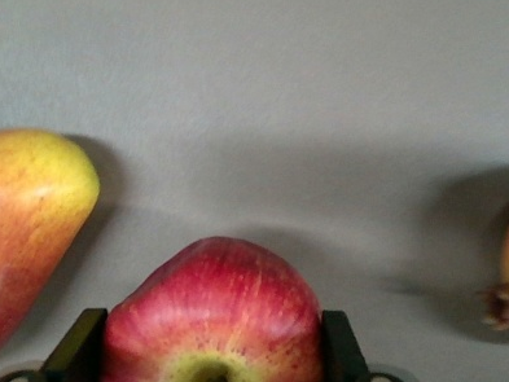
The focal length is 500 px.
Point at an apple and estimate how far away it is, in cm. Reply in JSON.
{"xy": [210, 380], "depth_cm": 13.3}
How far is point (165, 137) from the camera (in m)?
0.217
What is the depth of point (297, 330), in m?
0.133
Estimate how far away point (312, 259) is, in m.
0.215
